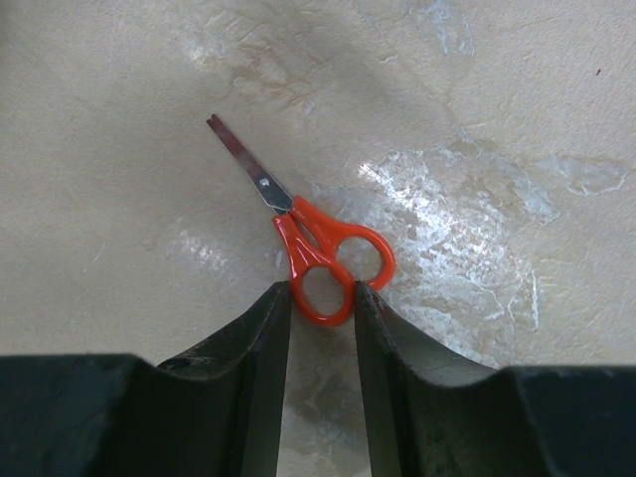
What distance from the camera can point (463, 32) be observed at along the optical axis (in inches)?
5.57

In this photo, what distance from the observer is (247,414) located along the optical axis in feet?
0.210

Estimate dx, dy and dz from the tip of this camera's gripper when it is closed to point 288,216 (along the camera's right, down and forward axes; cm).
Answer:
(-1.3, -2.9, 0.0)

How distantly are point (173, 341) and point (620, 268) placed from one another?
17.7cm

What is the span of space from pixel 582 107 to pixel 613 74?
0.051 feet

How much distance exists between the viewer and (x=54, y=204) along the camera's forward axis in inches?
6.13

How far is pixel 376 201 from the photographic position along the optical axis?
149mm

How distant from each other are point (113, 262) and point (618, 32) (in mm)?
209

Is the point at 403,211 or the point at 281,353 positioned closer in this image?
the point at 281,353

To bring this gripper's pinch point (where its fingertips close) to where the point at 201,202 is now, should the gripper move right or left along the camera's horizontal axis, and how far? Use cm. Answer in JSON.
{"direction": "left", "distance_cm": 4.7}

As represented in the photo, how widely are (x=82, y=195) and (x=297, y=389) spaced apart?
11.6 centimetres

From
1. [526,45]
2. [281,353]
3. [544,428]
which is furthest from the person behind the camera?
[526,45]

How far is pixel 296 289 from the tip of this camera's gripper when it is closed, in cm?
1.1

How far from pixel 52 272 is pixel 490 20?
19.7cm

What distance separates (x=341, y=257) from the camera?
0.496 ft

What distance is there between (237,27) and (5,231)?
124 millimetres

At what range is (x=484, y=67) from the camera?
0.142m

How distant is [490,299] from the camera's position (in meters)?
0.150

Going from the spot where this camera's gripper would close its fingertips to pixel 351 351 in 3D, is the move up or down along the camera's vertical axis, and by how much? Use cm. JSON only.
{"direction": "down", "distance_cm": 2.4}

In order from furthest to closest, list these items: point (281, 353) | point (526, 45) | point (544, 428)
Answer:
point (526, 45) → point (281, 353) → point (544, 428)

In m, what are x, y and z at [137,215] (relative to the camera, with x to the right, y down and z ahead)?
(-0.075, -0.012, 0.154)

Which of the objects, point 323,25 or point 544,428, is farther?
point 323,25

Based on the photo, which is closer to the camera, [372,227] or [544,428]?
[544,428]

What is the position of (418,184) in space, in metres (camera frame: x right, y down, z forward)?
(0.035, -0.023, 0.147)

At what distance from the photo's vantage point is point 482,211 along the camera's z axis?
14.7cm

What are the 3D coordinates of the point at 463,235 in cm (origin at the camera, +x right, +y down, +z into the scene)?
(5.2, -0.4, 14.8)

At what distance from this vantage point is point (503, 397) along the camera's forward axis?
3.2 centimetres
